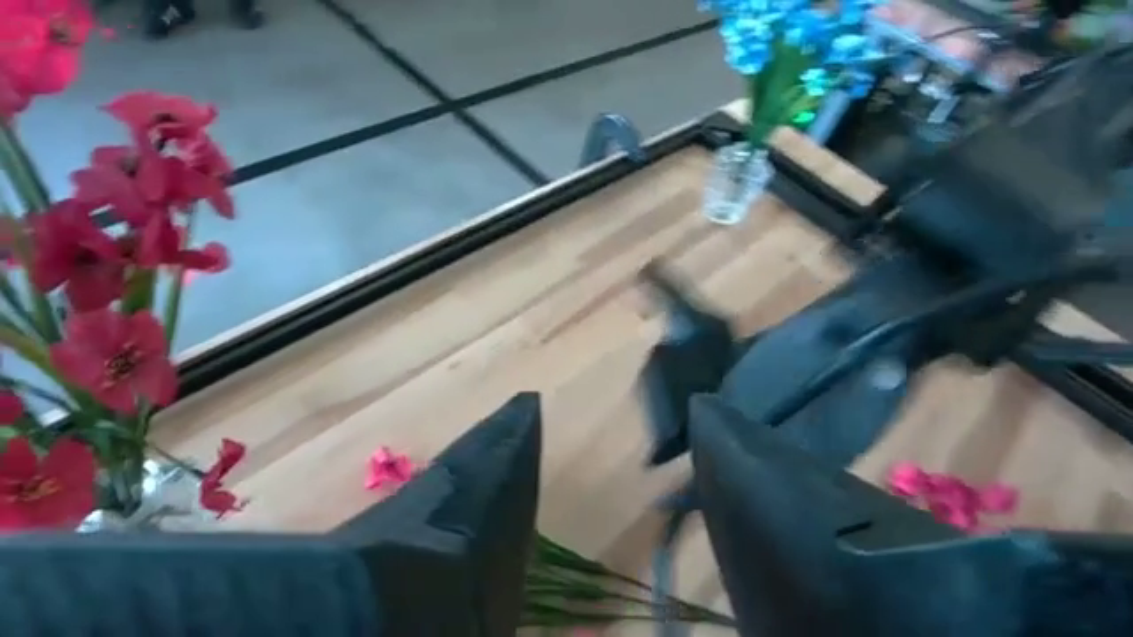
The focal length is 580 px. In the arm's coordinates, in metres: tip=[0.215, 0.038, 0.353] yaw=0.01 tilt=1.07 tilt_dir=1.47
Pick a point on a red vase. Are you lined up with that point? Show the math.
Red vase: at (149, 496)
Spot straight below the gripper: below the image
Gap right in the image ≈ -0.210 m
Gap up in the image ≈ 0.083 m
Image right, in the arm's axes = (cos(yaw), sin(yaw)) = (cos(0.01), sin(0.01)) = (1.000, 0.010)
Image up, in the arm's axes = (-sin(yaw), cos(yaw)) = (-0.010, 1.000)
Move = gap right × image right + gap up × image up = -0.210 × (1.000, 0.010) + 0.083 × (-0.010, 1.000) = (-0.211, 0.081) m
Goal = tip + move = (0.215, 0.038) + (-0.211, 0.081) = (0.004, 0.119) m
Distance to move = √((-0.211)² + 0.081²) = 0.226 m
Lined up (within 0.02 m)? 0.226 ≥ 0.02, so no
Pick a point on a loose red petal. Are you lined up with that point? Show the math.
Loose red petal: at (385, 468)
Spot straight below the gripper: below the image
Gap right in the image ≈ -0.096 m
Gap up in the image ≈ 0.158 m
Image right, in the arm's axes = (cos(yaw), sin(yaw)) = (cos(0.01), sin(0.01)) = (1.000, 0.010)
Image up, in the arm's axes = (-sin(yaw), cos(yaw)) = (-0.010, 1.000)
Move = gap right × image right + gap up × image up = -0.096 × (1.000, 0.010) + 0.158 × (-0.010, 1.000) = (-0.098, 0.157) m
Goal = tip + move = (0.215, 0.038) + (-0.098, 0.157) = (0.117, 0.195) m
Distance to move = √((-0.098)² + 0.157²) = 0.185 m
Lined up (within 0.02 m)? 0.185 ≥ 0.02, so no
